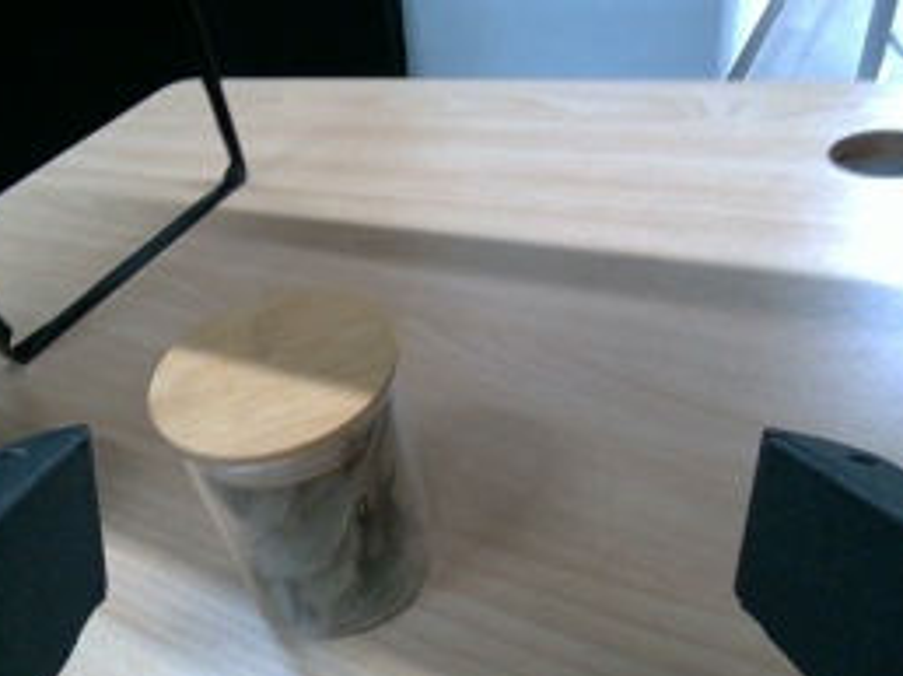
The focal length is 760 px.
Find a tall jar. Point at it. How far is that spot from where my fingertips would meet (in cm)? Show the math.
Where the fingertips would meet: at (411, 463), depth ~ 11.2 cm
Tall jar: at (295, 460), depth ~ 18.1 cm
Forward = object depth - fingertip depth = 18.1 - 11.2 = 6.9 cm
Right of the fingertips ~ -2.2 cm
Down from the fingertips ~ 0.3 cm
Straight-line distance = sqrt(forward**2 + right**2 + down**2) = sqrt(6.9**2 + (-2.2)**2 + 0.3**2) = 7.2 cm
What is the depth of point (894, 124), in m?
0.380
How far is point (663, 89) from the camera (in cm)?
46.1
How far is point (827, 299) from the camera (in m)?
0.299
